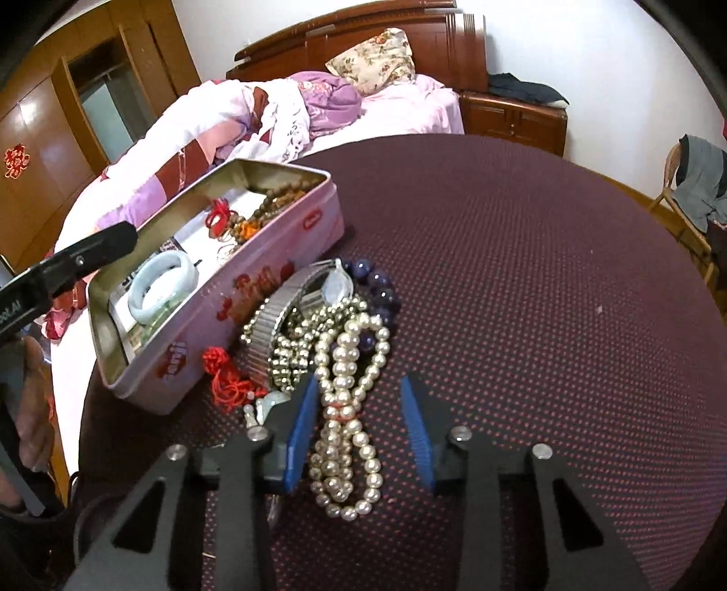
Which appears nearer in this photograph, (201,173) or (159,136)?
(159,136)

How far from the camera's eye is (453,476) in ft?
0.201

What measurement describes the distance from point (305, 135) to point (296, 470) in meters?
0.876

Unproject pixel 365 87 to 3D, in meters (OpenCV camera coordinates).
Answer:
(0.053, -1.076, 1.024)

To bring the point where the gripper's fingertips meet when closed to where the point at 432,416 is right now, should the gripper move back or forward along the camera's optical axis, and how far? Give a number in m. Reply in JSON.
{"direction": "back", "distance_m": 0.046}

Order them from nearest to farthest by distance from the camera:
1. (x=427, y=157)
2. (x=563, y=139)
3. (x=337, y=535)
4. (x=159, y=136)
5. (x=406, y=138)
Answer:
1. (x=337, y=535)
2. (x=427, y=157)
3. (x=406, y=138)
4. (x=159, y=136)
5. (x=563, y=139)

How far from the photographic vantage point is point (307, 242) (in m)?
0.182

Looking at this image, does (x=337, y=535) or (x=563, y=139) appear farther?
(x=563, y=139)

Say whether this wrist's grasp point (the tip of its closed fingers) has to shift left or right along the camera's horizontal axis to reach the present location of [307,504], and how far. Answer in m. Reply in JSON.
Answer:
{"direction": "left", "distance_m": 0.022}

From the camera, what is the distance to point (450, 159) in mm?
250

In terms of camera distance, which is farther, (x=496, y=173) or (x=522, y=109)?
(x=522, y=109)

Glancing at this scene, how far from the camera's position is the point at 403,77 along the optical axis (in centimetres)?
96.0

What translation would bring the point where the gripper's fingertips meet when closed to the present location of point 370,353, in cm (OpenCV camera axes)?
(0.7, -1.5, 1.1)

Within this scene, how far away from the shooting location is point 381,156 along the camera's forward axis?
0.915 ft

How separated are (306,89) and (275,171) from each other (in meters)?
0.846

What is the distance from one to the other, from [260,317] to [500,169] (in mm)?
257

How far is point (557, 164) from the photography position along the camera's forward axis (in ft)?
0.709

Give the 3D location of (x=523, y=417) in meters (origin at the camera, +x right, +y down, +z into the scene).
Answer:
(0.079, 0.050, 0.105)

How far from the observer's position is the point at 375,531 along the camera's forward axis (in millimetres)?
91

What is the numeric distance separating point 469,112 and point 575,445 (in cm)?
146.3

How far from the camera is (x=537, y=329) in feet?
0.423

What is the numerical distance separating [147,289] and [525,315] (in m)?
0.299

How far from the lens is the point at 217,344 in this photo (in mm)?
158

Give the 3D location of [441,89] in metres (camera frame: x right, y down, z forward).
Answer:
(0.428, -1.081, 0.997)

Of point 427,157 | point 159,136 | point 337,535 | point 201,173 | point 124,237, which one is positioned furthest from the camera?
point 201,173

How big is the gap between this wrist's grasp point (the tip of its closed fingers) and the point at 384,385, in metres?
0.014

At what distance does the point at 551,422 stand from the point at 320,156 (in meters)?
0.353
